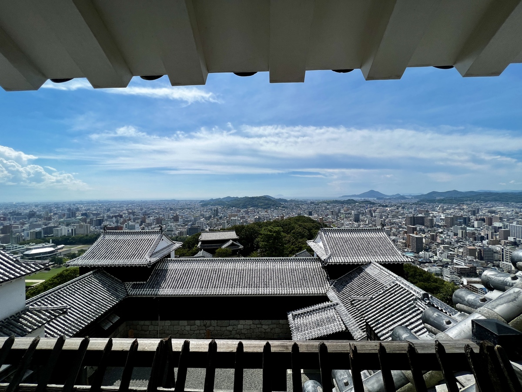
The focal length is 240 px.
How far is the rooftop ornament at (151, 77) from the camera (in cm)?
196.5
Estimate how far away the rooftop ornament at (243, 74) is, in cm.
197.2
